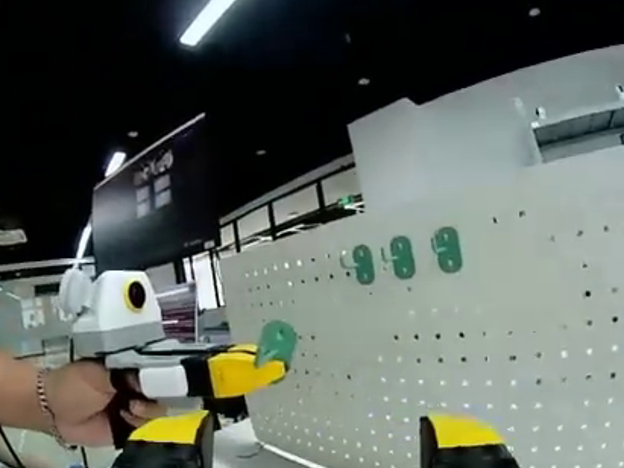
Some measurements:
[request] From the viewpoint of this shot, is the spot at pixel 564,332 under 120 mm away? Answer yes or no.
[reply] No.
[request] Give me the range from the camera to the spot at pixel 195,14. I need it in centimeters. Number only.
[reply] 145
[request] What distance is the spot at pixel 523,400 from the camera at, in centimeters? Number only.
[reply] 23
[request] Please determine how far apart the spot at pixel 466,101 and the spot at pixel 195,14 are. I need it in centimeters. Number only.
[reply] 231
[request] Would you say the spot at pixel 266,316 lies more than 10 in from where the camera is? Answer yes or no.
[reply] Yes.
